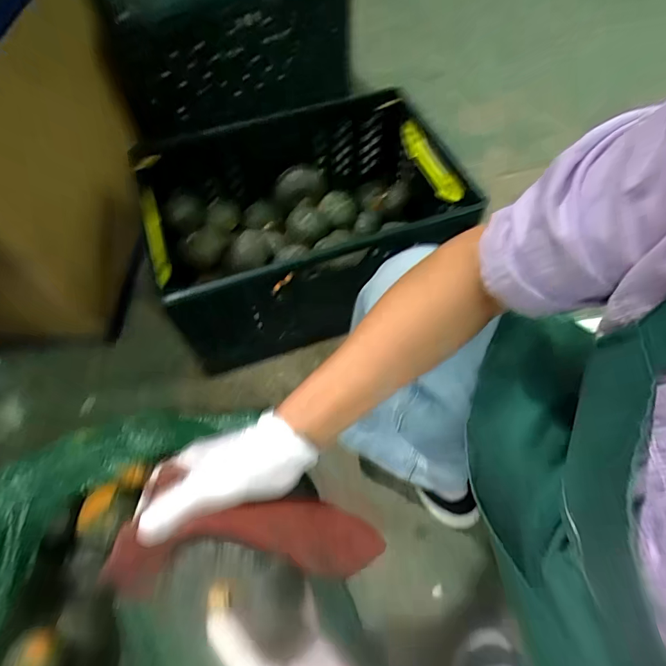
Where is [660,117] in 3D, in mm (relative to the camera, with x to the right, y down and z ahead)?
(166, -109, 204)

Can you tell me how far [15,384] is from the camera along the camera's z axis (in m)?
0.860

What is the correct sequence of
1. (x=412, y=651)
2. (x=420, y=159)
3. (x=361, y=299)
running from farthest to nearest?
(x=420, y=159) → (x=412, y=651) → (x=361, y=299)

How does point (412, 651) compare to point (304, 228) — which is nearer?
point (412, 651)

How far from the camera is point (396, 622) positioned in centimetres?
59.8

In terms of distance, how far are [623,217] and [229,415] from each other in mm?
665

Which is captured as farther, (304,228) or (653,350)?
(304,228)

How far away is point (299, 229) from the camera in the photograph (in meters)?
0.926

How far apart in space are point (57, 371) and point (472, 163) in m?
1.226

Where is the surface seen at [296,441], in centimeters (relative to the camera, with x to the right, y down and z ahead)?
(-2.9, 8.5, 31.6)

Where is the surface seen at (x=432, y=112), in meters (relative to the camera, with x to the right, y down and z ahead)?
(0.271, -0.599, 1.092)

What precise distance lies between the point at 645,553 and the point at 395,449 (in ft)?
1.497

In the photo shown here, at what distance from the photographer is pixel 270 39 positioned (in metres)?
0.975

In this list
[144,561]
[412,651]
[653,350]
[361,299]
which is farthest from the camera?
[412,651]

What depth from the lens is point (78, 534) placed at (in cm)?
62.4

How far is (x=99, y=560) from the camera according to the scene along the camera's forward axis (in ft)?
2.068

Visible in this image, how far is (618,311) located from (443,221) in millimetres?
485

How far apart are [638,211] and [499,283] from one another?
0.357 ft

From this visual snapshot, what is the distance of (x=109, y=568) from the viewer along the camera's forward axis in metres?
0.319

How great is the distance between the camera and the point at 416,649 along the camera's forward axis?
57.4 cm

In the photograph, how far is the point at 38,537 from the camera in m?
0.595

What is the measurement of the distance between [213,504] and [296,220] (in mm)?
712
